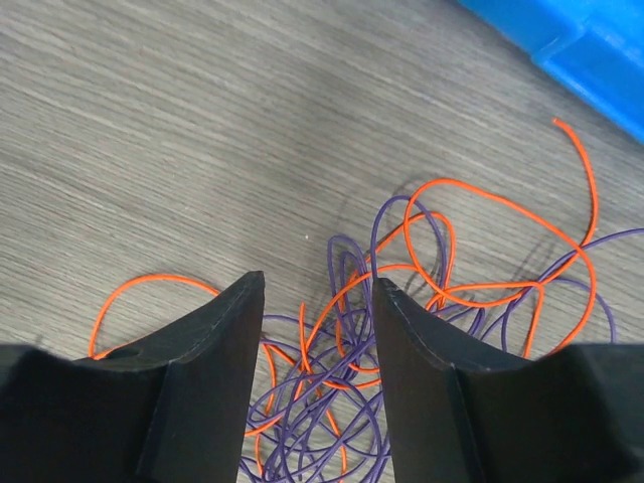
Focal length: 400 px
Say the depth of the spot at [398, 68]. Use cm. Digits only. 17.4
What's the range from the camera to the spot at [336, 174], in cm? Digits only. 18.3
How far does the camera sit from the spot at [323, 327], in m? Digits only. 0.198
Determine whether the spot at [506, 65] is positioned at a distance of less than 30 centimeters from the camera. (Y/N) Y
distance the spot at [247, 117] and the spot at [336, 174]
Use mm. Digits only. 48
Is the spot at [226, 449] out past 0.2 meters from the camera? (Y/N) N
